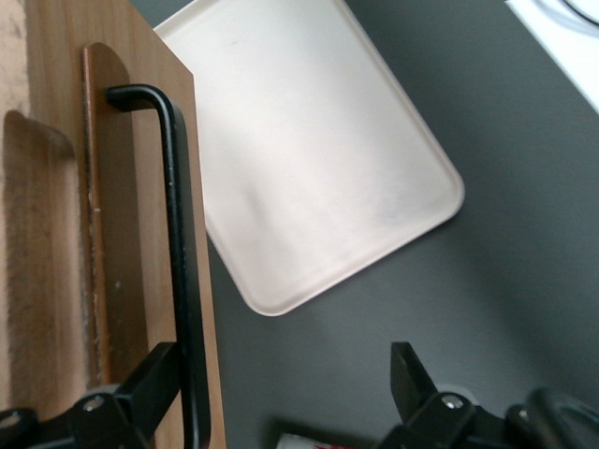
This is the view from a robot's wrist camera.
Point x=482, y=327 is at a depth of 39 cm.
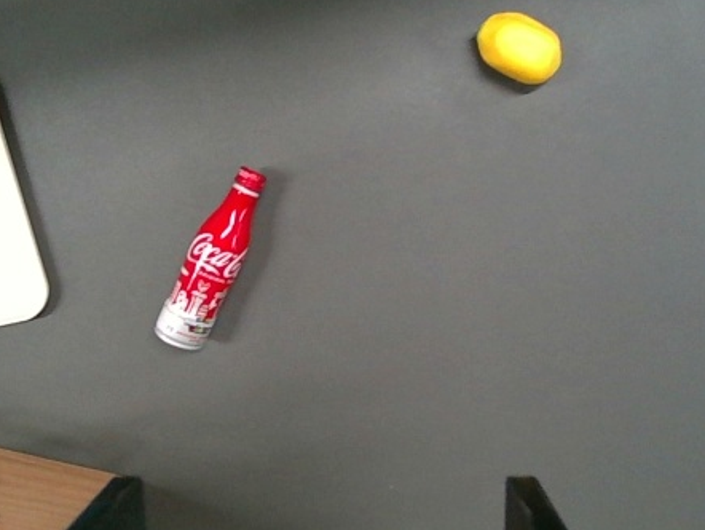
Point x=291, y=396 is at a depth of 67 cm.
